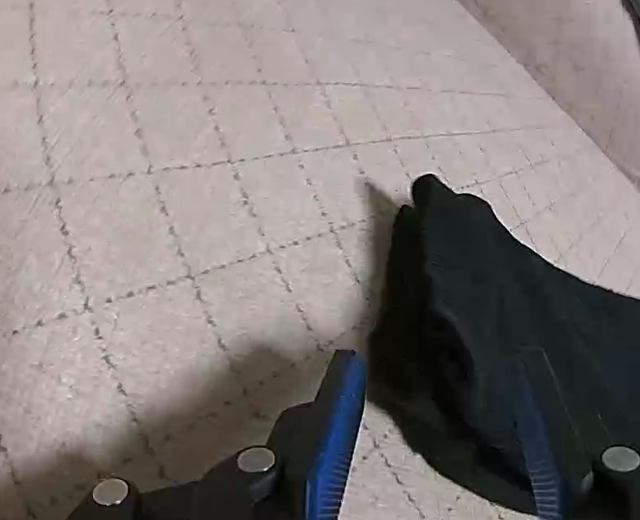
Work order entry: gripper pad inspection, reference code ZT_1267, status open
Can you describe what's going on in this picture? A gripper with two dark jaws that have blue inner pads is reaching over a pale, pinkish surface marked with a grid of stitched-looking lines. A crumpled black item that looks like cloth lies at the right, partly behind one of the jaws. Soft shadows fall across the surface near the gripper.
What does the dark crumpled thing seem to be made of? Soft black fabric
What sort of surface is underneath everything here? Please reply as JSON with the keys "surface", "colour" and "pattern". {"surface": "soft, fabric-like covering", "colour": "pale pinkish beige", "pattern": "grid of darker lines"}
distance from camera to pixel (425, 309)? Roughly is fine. 0.18 m
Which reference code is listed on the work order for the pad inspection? The reference code listed is ZT_1267.
